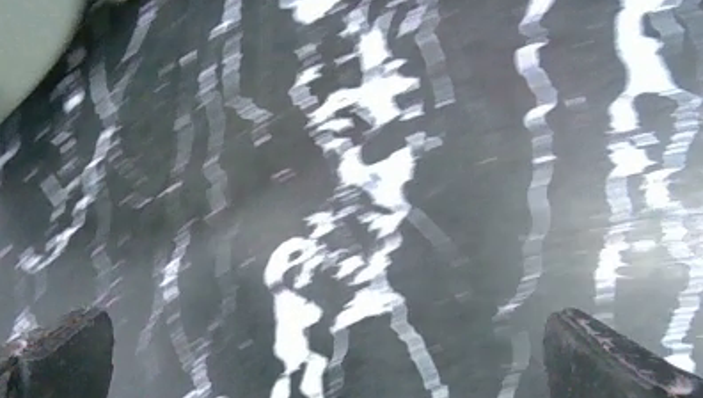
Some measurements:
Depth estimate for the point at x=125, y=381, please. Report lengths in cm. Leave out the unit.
33.5
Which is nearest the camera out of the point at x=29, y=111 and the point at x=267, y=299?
point at x=267, y=299
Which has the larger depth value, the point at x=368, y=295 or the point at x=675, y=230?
point at x=368, y=295
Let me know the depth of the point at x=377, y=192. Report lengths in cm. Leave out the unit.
29.8
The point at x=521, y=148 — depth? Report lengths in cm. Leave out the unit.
27.7
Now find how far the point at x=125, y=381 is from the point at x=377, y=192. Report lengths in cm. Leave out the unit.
14.1
